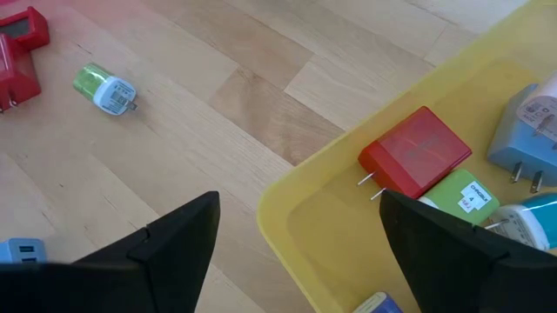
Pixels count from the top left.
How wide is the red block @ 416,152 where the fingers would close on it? about 5.9 cm
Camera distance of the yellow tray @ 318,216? about 20.5 cm
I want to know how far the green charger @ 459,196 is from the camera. about 17.0 cm
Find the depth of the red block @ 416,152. about 18.4 cm
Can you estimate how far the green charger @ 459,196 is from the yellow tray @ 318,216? about 9.0 cm
